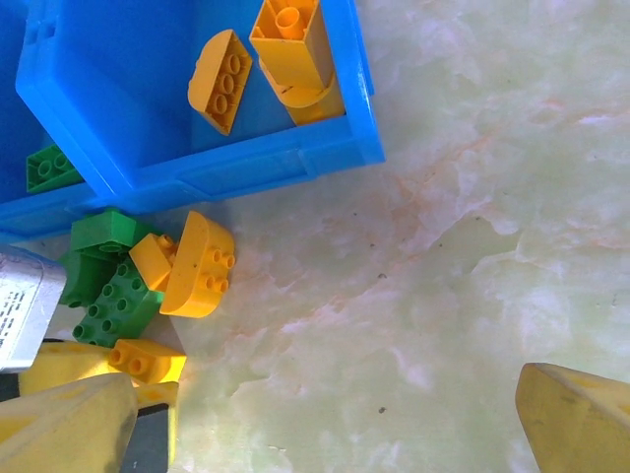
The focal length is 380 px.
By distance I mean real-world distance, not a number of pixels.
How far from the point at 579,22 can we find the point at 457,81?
0.076 metres

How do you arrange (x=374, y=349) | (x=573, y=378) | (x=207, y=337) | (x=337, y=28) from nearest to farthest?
(x=573, y=378), (x=337, y=28), (x=374, y=349), (x=207, y=337)

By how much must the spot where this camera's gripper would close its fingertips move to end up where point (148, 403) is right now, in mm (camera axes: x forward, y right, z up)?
(89, -83, -43)

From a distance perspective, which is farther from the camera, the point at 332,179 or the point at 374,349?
the point at 332,179

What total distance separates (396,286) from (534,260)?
7.3cm

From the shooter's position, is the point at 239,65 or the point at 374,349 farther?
the point at 239,65

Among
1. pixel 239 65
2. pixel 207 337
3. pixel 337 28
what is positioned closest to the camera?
pixel 337 28

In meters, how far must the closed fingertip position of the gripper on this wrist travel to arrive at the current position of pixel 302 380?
0.134

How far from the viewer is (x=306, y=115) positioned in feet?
0.779

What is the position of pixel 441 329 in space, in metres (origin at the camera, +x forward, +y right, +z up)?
(0.205, 0.066, -0.049)

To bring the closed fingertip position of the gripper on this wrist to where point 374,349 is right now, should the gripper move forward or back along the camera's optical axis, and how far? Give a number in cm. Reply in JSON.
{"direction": "forward", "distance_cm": 11.9}

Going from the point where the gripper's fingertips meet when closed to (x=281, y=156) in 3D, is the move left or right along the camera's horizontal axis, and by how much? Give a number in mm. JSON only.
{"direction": "left", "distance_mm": 21}

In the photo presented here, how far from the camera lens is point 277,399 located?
0.722ft

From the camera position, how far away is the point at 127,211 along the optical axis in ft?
0.803

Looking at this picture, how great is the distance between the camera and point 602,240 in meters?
0.193

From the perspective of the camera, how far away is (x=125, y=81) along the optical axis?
22.6 centimetres

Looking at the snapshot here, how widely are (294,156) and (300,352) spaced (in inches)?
4.39

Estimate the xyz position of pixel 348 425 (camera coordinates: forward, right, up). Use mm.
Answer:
(205, 17, -101)

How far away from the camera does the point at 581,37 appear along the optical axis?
224mm

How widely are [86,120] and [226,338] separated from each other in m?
0.144

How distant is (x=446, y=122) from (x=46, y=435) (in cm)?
23.5

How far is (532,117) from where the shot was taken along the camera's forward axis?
220mm

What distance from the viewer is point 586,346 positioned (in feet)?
0.603

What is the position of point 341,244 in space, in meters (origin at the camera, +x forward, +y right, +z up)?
(0.233, 0.014, -0.005)

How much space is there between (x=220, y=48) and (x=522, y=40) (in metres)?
0.193

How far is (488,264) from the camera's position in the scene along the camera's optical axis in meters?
0.206

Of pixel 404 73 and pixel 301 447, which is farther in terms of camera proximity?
pixel 404 73
